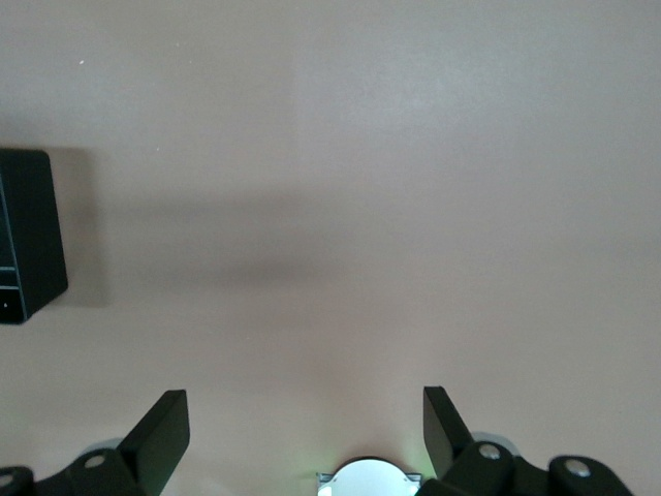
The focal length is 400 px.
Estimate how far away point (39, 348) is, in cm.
68.1
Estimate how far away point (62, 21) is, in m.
0.537
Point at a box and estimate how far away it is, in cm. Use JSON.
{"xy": [26, 233], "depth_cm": 53.6}
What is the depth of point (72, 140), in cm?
58.1
